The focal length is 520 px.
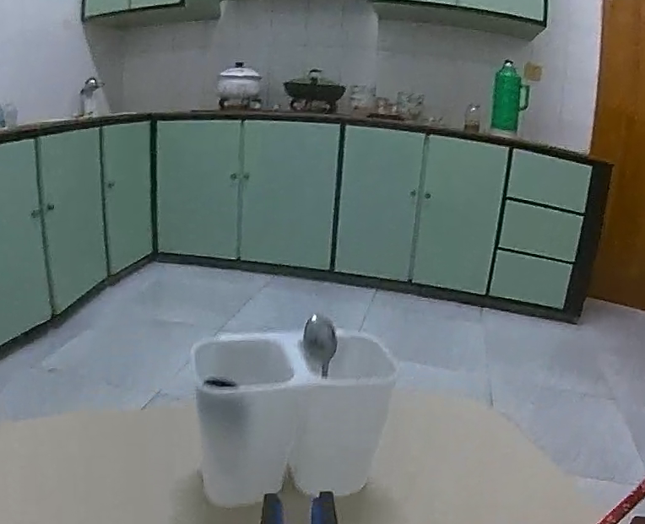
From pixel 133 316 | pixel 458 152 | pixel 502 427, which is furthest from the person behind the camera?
pixel 458 152

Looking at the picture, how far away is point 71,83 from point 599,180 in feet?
8.67

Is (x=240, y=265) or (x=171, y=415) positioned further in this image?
(x=240, y=265)

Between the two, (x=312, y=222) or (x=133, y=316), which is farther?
(x=312, y=222)

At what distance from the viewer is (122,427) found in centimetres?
46.5

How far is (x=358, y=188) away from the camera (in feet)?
7.59

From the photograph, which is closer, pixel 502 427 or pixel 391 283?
pixel 502 427

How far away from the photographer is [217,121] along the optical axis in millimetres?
2367

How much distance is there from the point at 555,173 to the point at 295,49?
1503mm

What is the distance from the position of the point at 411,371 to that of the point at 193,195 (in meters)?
1.42

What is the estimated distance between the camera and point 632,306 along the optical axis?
264.7 centimetres

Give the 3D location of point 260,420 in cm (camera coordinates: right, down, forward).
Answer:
(-4.3, 11.0, 34.6)

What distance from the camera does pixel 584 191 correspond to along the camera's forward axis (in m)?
2.06

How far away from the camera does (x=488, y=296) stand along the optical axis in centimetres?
230.6

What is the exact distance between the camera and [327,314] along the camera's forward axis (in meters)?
2.10

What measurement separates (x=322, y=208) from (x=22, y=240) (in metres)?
1.30

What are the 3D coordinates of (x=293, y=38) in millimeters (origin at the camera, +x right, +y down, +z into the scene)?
(-143, -1251, 2681)

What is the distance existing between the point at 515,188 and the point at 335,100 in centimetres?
94.5

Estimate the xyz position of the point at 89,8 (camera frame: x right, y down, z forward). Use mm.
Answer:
(-1230, -1476, 2425)

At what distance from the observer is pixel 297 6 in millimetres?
2624

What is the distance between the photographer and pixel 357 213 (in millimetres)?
2342

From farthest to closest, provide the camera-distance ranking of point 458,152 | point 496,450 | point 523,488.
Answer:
point 458,152, point 496,450, point 523,488

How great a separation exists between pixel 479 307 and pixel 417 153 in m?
0.76
